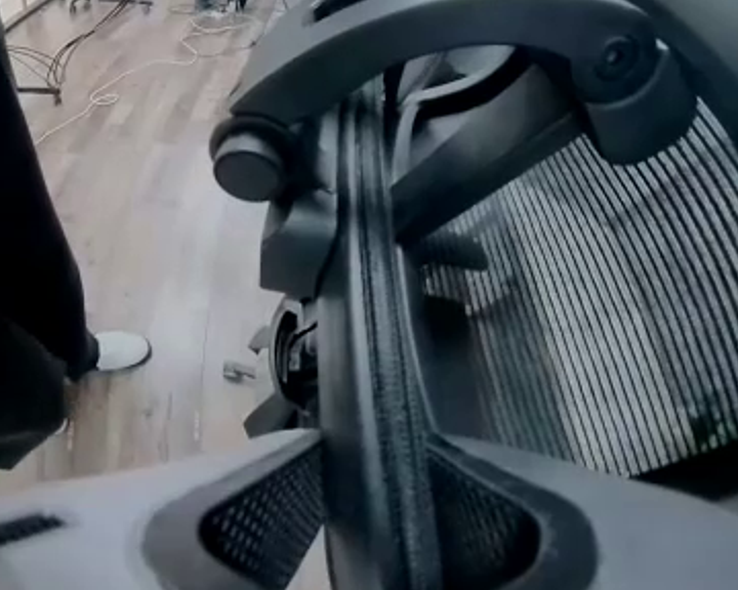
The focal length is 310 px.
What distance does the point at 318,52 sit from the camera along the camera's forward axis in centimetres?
10.6

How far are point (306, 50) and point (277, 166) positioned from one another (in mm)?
54

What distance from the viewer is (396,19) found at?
9.4 cm

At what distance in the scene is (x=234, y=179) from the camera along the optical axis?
142mm

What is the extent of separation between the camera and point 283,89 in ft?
0.389

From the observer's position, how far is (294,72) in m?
0.113

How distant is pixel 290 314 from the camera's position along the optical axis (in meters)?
0.362

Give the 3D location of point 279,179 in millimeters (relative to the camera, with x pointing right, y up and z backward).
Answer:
(-44, 56, -143)

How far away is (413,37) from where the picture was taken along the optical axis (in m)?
0.098

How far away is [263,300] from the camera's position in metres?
1.087

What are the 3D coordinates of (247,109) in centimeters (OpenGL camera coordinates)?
(-5.8, 8.6, -12.6)

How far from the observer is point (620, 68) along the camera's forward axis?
9.0 cm

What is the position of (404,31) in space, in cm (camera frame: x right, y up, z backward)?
(1.3, 10.3, -9.7)
